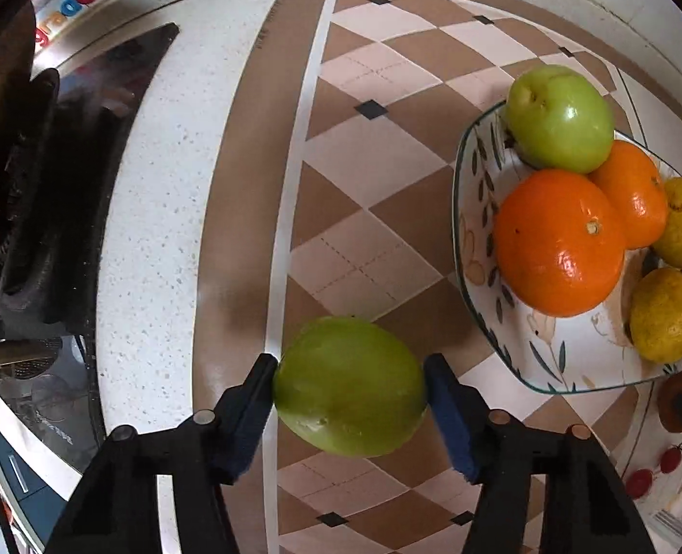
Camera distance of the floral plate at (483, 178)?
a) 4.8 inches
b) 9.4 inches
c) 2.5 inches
a
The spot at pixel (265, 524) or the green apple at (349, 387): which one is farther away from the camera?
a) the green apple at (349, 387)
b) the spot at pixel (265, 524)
b
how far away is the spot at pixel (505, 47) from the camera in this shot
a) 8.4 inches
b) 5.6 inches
b
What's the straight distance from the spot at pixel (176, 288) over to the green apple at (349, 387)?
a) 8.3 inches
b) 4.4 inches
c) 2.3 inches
b
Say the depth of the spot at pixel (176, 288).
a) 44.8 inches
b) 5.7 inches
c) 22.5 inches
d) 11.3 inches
b
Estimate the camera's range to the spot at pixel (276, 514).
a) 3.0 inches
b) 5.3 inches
b
